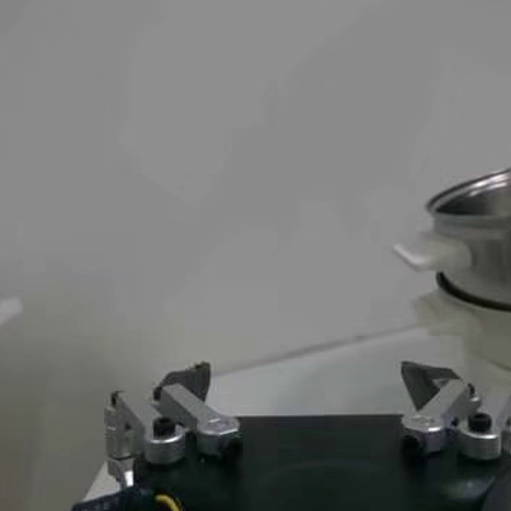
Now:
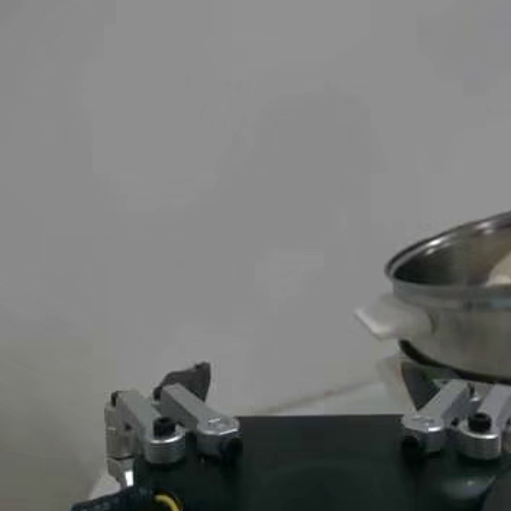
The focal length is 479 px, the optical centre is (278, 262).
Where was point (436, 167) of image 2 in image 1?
[484, 111]
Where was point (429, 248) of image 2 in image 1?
[473, 189]
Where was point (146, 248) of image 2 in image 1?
[187, 188]
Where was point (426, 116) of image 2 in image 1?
[477, 56]
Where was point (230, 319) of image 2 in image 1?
[267, 261]
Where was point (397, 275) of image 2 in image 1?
[439, 210]
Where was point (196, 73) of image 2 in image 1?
[239, 9]
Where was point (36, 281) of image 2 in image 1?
[82, 218]
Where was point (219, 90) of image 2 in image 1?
[262, 27]
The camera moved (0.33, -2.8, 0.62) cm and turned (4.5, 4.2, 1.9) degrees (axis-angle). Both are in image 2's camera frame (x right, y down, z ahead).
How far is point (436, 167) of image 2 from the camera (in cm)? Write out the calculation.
In image 1: (484, 111)
Lens distortion: small
With the camera's turn undone = (484, 111) rotated by (-4.5, -4.2, -1.9) degrees = (436, 149)
Shift in y = 149 - 167 = -18 px
Pixels from centre = 149 - 262 = -113 px
Depth = (focal length * move down - pixels from centre * move ahead) / shift = (479 * (-2.8) - (-113) * 0.62) / (-18) = (-1341.2 - (-70.06)) / (-18) = -1271.14 / (-18) = 70.6 cm
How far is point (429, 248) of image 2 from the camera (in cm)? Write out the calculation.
In image 1: (473, 189)
Lens distortion: small
With the camera's turn undone = (473, 189) rotated by (-4.5, -4.2, -1.9) degrees = (430, 223)
Shift in y = 223 - 248 = -25 px
Pixels from centre = 223 - 262 = -39 px
Depth = (focal length * move down - pixels from centre * move ahead) / shift = (479 * (-2.8) - (-39) * 0.62) / (-25) = (-1341.2 - (-24.18)) / (-25) = -1317.02 / (-25) = 52.7 cm
